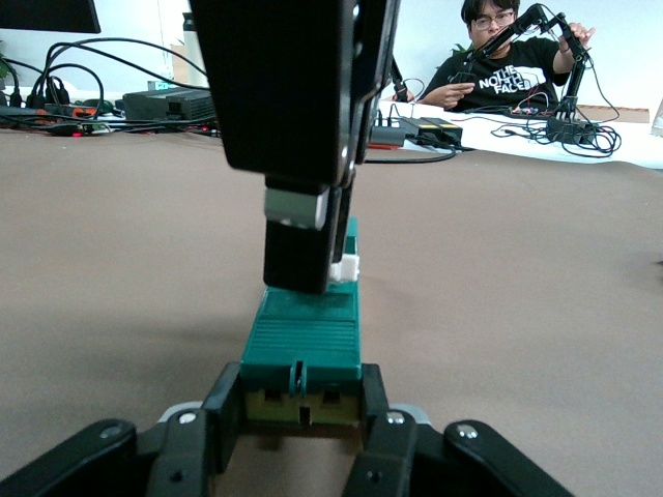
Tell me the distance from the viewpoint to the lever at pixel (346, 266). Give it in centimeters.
17.9

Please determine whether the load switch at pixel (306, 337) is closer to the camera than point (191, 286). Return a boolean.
True

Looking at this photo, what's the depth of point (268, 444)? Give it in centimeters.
14.4

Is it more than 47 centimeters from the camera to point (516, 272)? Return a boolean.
False

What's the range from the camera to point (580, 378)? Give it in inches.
7.1

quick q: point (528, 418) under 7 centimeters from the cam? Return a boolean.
False

